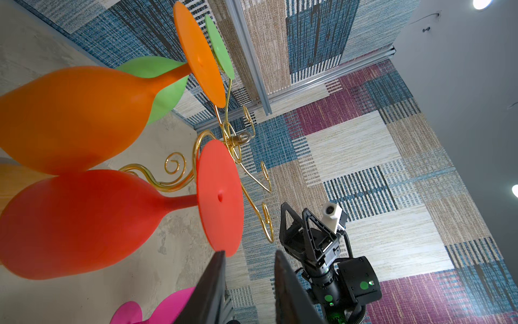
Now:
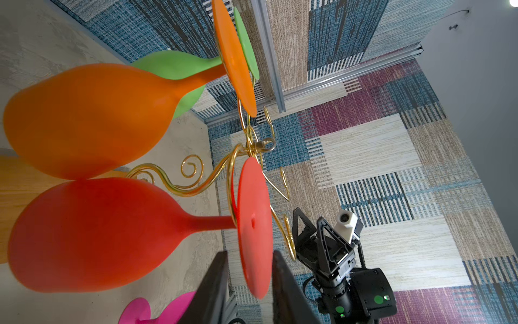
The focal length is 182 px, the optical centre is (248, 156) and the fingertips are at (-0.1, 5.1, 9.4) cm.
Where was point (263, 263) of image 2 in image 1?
[231, 231]
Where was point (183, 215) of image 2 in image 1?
[158, 197]
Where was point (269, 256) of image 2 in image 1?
[237, 226]
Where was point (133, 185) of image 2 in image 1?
[112, 175]
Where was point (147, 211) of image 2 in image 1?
[124, 193]
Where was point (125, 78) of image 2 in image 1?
[101, 78]
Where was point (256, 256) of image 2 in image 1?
[223, 226]
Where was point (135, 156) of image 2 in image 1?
[117, 150]
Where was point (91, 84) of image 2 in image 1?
[71, 84]
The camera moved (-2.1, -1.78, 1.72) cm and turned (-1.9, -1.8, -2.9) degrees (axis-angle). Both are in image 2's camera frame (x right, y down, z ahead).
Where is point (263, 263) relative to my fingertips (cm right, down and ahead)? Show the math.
In image 1: (231, 231)
Lens distortion: small
Corrected for the turn = (231, 231) rotated by (1.9, 1.8, 2.9) degrees = (233, 223)
Parallax in y = 223 - 263 = -40 px
Pixels from centre = 223 - 156 = 67 px
Depth = (focal length * move down - pixels from centre * move ahead) / parallax = (182 * (-1.78) - 67 * 1.72) / (-40) = (-323.96 - 115.24) / (-40) = -439.2 / (-40) = 11.0 cm
Right of the camera: about 0.9 cm
Down from the camera: about 6.1 cm
Offset = (right, down, depth) - fingertips = (0.9, 6.1, 11.0) - (-0.1, 5.1, 9.4) = (1.0, 1.0, 1.6) cm
If I closed now, would that point be between the fingertips? maybe
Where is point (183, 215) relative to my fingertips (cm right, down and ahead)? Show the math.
In image 1: (158, 197)
Lens distortion: small
Corrected for the turn = (158, 197) rotated by (1.9, 1.8, 2.9) degrees = (164, 186)
Parallax in y = 186 - 215 = -29 px
Pixels from centre = 186 - 156 = 30 px
Depth = (focal length * move down - pixels from centre * move ahead) / parallax = (182 * (-1.78) - 30 * 1.72) / (-29) = (-323.96 - 51.6) / (-29) = -375.56 / (-29) = 13.0 cm
Right of the camera: about -4.7 cm
Down from the camera: about 3.9 cm
Offset = (right, down, depth) - fingertips = (-4.7, 3.9, 13.0) - (-0.1, 5.1, 9.4) = (-4.6, -1.2, 3.6) cm
If I closed now, would that point be between the fingertips? no
